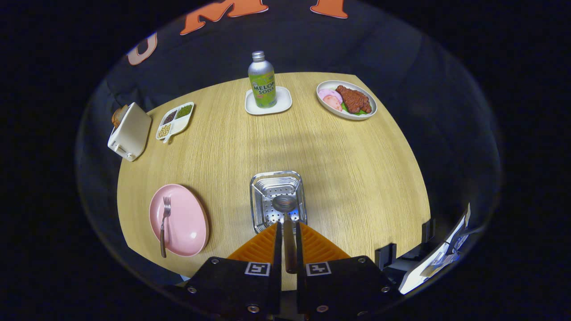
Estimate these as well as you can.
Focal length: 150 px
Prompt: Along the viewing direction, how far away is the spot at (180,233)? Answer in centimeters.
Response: about 24.7 cm

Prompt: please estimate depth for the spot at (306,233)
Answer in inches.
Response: about 4.6 in

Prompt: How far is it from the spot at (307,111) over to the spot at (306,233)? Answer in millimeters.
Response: about 376 mm

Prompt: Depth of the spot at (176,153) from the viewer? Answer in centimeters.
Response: about 34.5 cm

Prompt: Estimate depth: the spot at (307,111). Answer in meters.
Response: about 0.394 m

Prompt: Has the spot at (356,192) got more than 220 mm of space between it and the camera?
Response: yep

